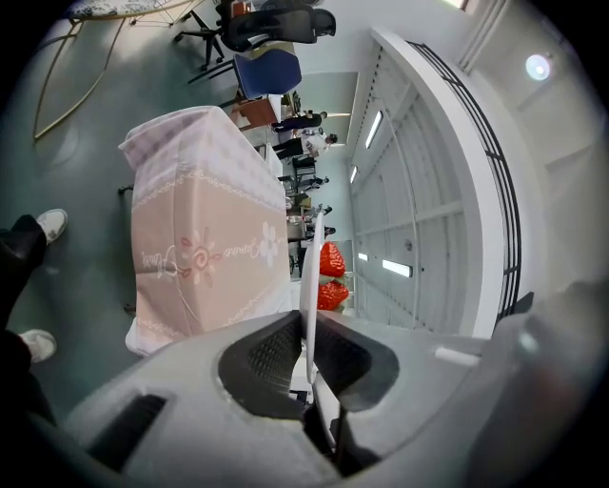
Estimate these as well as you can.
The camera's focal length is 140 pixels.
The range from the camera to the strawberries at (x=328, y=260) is 0.14 meters.
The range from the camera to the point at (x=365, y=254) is 4.68 meters.
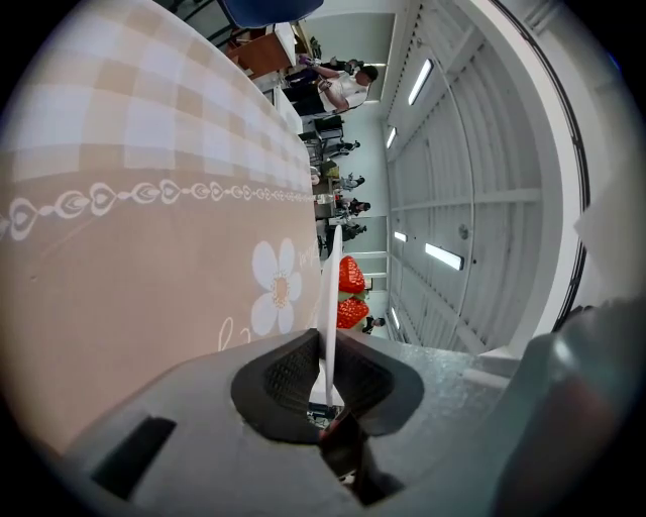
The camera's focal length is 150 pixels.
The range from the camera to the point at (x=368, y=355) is 0.06 meters.
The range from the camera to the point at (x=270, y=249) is 0.23 meters.
